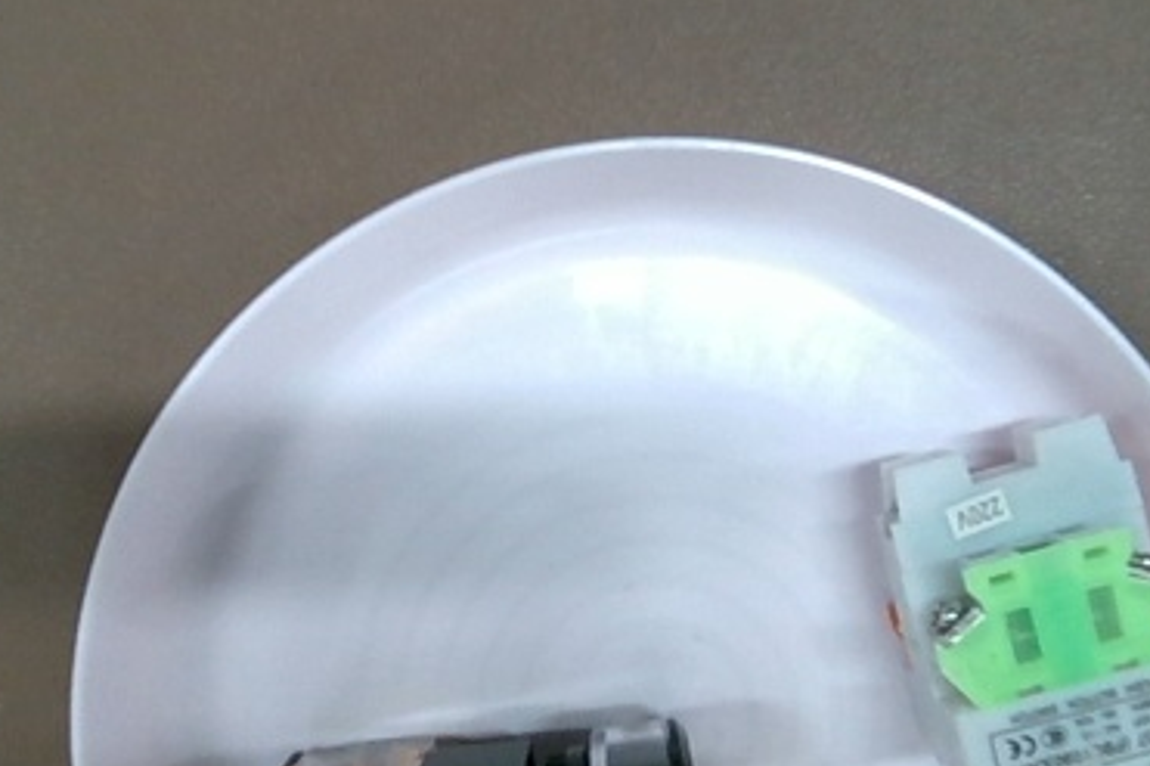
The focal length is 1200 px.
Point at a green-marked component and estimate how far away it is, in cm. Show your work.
Pixel: (1061, 612)
Edge pixels: (1043, 548), (1080, 680)
Size in the image = √((1080 - 1043)² + (680 - 548)²) = 137 px
Physical size ≈ 1.9 cm
Distance = focal length × physical size / size in the image = 1200 × 1.9 / 137 = 16.6 cm
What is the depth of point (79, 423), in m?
0.202
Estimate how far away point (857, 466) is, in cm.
19.5
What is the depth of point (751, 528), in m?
0.197
